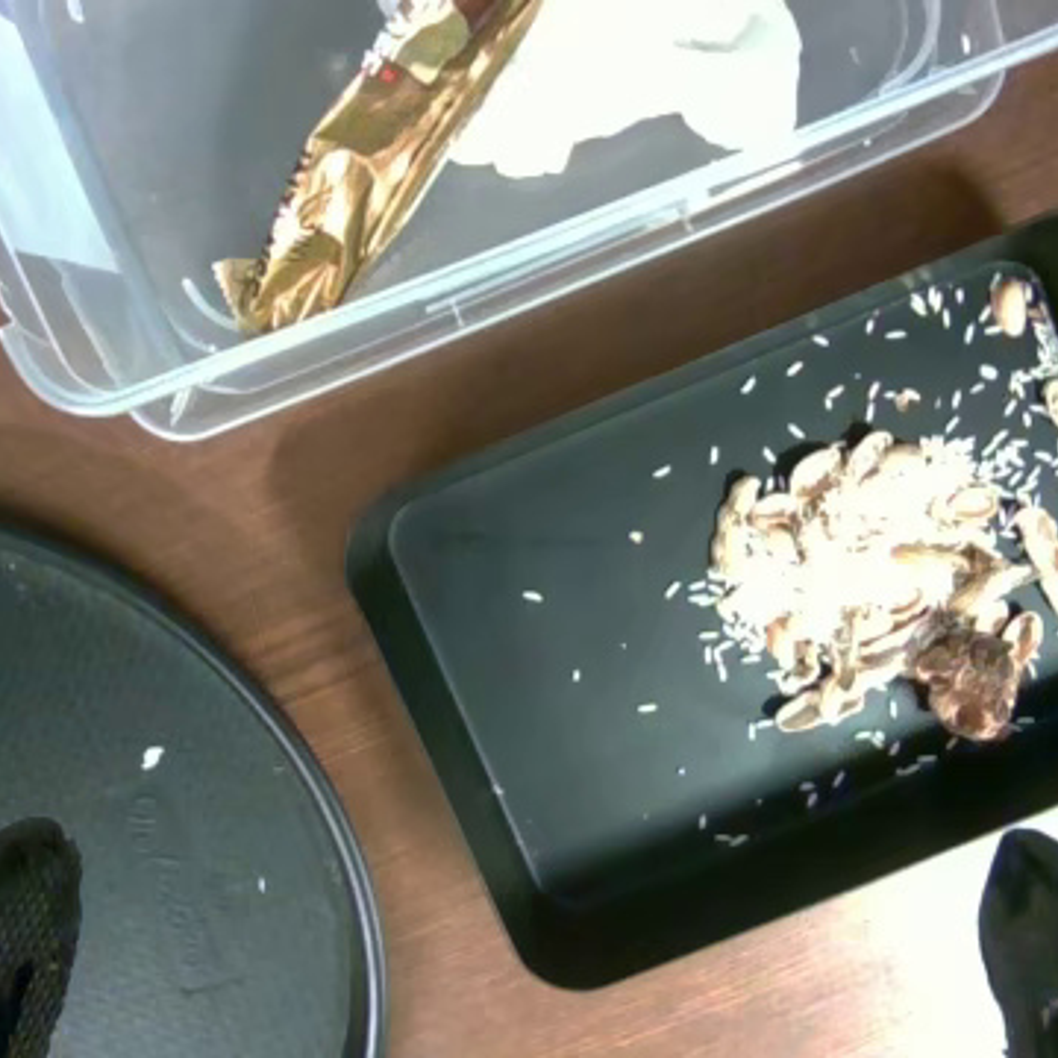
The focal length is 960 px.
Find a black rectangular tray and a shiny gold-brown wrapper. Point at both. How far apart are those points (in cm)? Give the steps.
Black rectangular tray: pixel (533, 648), depth ≈ 34.9 cm
Shiny gold-brown wrapper: pixel (362, 183), depth ≈ 29.1 cm
Offset in the image plane ≈ 15.8 cm
Depth offset = 34.9 - 29.1 = 5.8 cm
Distance = sqrt(offset in the image plane^2 + depth offset^2) = sqrt(15.8^2 + 5.8^2) = 16.8 cm
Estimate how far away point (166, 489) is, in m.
0.342
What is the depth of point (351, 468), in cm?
34.2
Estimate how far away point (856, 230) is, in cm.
33.2
